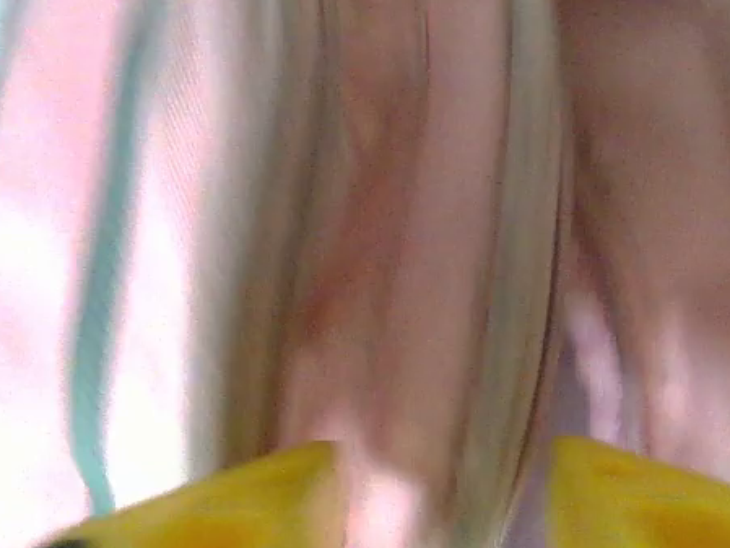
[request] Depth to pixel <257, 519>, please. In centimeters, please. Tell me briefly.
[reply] 7.2 centimetres from the camera.
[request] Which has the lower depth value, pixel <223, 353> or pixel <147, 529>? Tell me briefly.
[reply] The closer one is pixel <147, 529>.
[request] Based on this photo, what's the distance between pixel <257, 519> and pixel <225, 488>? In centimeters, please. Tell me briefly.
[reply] The distance is about 0.8 centimetres.
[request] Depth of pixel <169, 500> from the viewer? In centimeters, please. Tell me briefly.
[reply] The depth is 7.7 centimetres.
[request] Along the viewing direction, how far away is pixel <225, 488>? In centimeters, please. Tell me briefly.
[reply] Estimated at 7.9 centimetres.
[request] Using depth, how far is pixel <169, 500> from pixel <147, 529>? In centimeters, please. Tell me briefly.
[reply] My estimate is 0.6 centimetres.
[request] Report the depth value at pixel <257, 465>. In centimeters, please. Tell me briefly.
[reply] Roughly 8.5 centimetres from the viewpoint.
